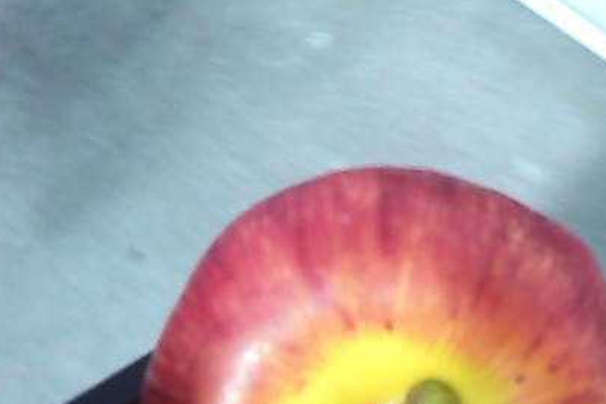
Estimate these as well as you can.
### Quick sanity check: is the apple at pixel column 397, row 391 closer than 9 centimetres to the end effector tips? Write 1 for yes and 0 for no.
1

